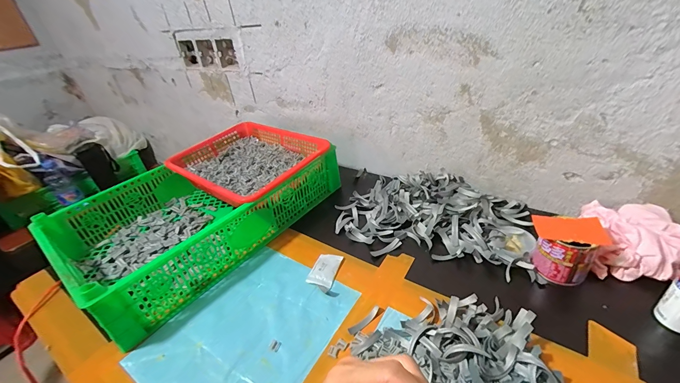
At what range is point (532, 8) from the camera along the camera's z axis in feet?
1.39

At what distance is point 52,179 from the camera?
1.08 meters

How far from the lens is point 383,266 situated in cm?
48.6

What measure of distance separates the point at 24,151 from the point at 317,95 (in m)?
1.03

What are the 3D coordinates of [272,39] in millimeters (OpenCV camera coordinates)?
(-155, -348, 707)

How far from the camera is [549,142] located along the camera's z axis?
49.6cm

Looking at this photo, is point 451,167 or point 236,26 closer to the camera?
point 451,167

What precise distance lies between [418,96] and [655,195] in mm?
388

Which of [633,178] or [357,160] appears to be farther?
[357,160]

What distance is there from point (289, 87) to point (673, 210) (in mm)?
730

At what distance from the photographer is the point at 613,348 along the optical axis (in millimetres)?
344

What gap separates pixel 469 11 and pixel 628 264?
0.42 m

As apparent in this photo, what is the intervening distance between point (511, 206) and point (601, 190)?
130mm

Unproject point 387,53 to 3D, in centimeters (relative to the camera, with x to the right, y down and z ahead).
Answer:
(8.8, -25.4, 57.0)

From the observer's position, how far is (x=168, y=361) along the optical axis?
39.1 centimetres

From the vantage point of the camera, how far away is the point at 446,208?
1.744 feet

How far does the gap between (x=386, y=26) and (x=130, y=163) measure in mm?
1219

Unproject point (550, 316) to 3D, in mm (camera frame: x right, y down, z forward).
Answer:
(314, 187, 461)

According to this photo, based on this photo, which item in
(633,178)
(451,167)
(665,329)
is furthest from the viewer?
(451,167)

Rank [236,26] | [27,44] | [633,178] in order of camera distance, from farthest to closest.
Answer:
[27,44] → [236,26] → [633,178]

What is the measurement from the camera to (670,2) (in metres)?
0.36

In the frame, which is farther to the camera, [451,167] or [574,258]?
[451,167]

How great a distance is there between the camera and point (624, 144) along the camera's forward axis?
0.44m
